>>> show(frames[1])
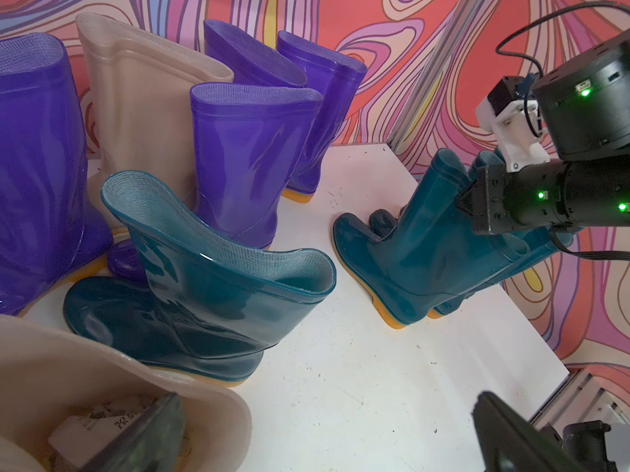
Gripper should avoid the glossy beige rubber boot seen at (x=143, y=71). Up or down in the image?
down
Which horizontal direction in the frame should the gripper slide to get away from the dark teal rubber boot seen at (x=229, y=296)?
right
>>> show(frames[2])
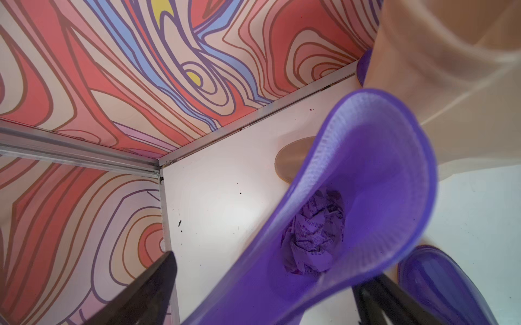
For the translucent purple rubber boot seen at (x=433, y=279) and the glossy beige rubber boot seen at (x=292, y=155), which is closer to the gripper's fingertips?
glossy beige rubber boot
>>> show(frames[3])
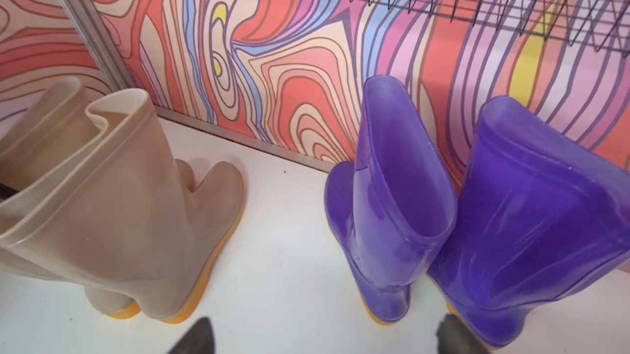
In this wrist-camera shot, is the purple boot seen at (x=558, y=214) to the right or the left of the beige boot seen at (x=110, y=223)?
right
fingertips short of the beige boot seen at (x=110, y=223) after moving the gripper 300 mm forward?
No.
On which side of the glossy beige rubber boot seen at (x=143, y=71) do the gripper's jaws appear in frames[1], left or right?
right
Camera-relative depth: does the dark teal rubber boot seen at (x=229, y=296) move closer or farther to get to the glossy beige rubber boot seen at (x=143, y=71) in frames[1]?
farther
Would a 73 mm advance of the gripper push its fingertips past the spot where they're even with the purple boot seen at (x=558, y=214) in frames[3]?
No.
